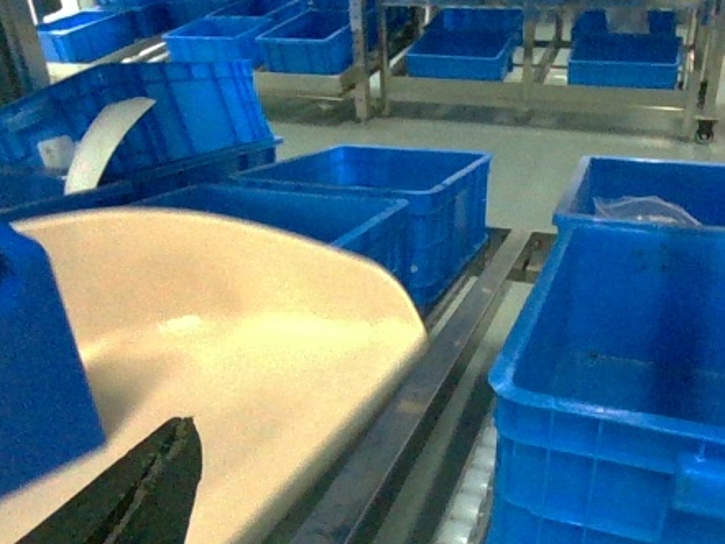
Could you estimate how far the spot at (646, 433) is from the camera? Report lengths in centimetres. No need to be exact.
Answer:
35
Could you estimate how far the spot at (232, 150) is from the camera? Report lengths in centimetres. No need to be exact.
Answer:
122
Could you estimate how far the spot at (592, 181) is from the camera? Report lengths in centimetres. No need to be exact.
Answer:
115
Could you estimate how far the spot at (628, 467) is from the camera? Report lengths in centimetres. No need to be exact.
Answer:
36
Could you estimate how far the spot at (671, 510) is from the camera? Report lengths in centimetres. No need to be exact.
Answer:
35
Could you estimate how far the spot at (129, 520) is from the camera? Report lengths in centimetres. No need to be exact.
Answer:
8
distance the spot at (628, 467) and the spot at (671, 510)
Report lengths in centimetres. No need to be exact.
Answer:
3
